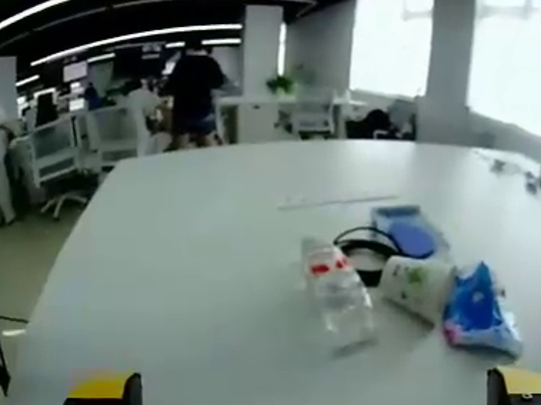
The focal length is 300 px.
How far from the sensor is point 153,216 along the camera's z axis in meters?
0.593

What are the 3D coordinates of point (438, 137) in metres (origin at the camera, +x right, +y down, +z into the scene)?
(0.929, -0.397, 1.497)

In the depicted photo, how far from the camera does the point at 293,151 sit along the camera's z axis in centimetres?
103.2

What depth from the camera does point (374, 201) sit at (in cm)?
64.3

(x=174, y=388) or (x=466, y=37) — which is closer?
(x=174, y=388)

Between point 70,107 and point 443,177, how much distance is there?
142.01 inches

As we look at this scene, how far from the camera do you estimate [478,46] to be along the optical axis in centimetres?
209.7

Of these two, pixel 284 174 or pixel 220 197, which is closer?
pixel 220 197

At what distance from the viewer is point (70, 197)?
98.17 inches

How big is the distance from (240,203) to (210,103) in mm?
2336

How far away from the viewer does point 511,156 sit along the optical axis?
139.0cm

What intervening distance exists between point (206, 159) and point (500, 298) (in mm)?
885

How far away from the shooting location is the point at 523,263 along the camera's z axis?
0.409m

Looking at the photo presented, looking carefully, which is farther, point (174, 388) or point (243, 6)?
point (243, 6)

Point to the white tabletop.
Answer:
(247,368)

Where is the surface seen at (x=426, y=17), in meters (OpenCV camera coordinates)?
(1.679, -2.236, 2.704)

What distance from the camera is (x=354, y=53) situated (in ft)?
13.776

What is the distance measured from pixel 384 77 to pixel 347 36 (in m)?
1.246
